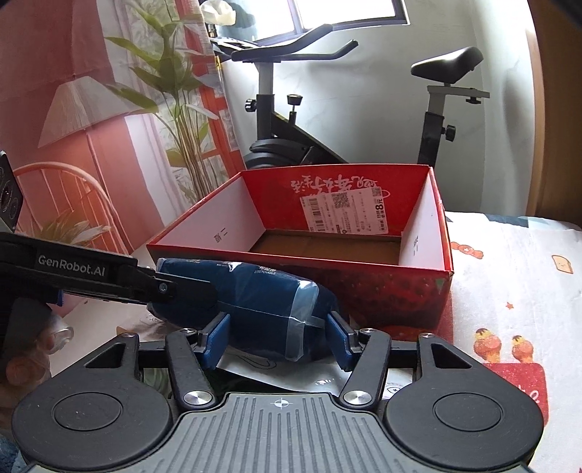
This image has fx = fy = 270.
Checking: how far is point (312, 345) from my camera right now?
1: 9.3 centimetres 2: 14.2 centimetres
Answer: 2
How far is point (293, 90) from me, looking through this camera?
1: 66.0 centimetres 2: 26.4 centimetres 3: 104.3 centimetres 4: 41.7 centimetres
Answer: 3
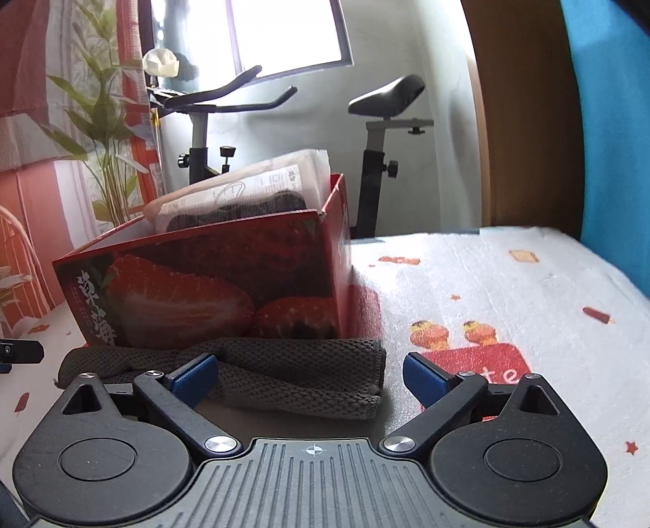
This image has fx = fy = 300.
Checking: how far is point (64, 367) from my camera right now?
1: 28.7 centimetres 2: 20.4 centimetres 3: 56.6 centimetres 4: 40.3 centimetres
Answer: 2
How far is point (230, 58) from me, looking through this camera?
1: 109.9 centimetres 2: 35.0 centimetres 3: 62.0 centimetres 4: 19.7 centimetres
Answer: 1
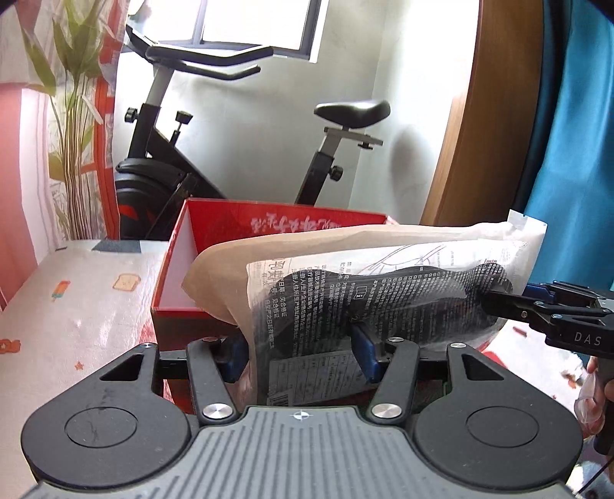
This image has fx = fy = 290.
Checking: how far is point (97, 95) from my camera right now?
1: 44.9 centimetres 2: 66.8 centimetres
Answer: 1
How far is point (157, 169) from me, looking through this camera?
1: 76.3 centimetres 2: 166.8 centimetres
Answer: 1
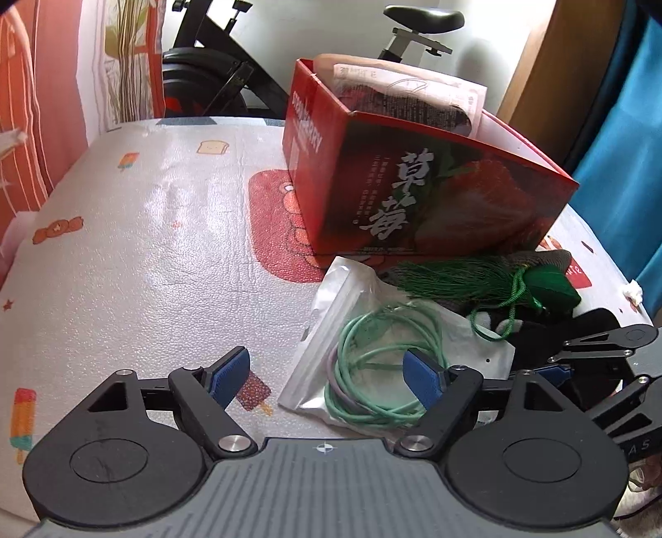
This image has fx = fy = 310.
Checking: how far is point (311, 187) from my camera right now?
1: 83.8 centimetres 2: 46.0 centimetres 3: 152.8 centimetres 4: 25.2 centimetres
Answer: 4
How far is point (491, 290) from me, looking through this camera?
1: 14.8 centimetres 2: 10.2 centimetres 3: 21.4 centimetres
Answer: 3
